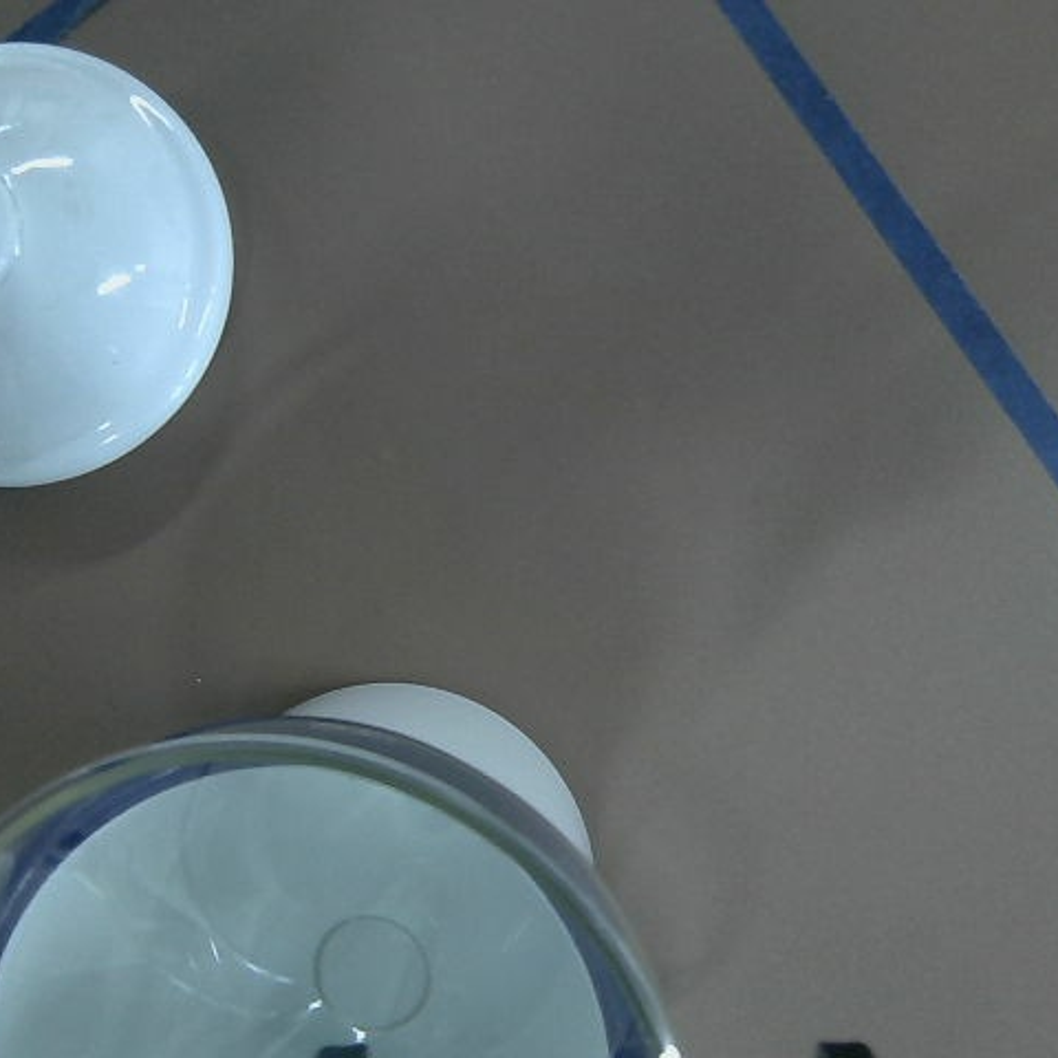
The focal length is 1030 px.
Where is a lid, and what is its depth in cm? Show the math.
Location: (25, 252)
Edges: (22, 45), (22, 483)
Size in the image = 483 - 45 = 438 px
True size ≈ 10.2 cm
Depth = focal length × true size / size in the image = 1030 × 10.2 / 438 = 24.0 cm
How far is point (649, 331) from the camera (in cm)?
24.7
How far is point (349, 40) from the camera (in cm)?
25.1
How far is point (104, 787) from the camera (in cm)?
16.1
